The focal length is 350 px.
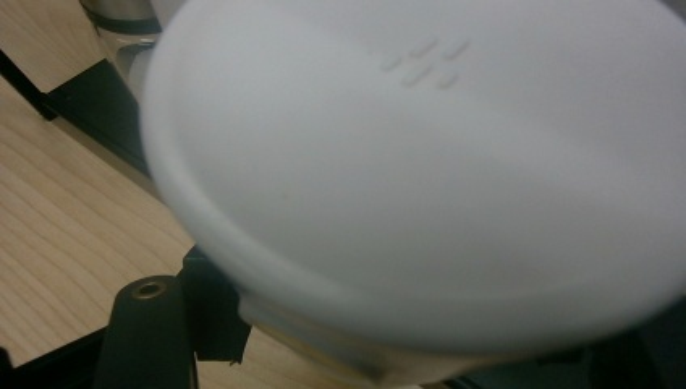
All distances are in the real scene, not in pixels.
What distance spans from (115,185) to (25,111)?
98 millimetres

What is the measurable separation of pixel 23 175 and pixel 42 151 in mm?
19

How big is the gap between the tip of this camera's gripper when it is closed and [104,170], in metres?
0.192

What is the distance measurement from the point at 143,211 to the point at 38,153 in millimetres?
87

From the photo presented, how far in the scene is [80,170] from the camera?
219mm

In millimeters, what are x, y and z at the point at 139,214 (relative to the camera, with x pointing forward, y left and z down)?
(205, 119, 12)

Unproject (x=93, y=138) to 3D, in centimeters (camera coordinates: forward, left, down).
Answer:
(23.3, 16.6, -3.7)

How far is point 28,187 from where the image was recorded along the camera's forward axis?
0.209 meters

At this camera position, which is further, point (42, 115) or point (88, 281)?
point (42, 115)

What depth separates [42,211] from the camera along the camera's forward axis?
0.664ft

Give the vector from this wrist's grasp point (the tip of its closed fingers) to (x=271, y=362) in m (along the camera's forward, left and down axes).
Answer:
(0.056, 0.043, 0.074)

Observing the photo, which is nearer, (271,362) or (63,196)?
(271,362)

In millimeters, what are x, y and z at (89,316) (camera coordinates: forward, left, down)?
(175, 127, 61)

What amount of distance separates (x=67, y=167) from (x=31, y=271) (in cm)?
6.7

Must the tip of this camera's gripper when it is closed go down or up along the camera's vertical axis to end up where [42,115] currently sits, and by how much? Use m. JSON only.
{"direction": "up", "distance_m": 0.059}

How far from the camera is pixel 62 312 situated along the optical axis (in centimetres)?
17.6

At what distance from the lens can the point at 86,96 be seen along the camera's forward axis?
0.241 m

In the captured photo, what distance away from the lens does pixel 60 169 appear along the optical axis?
0.218 metres

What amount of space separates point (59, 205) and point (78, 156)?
0.117 ft

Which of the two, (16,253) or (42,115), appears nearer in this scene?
(16,253)

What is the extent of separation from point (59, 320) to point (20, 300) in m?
0.024

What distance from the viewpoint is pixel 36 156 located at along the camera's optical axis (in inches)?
8.71

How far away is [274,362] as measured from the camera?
0.168 m

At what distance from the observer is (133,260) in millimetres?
191
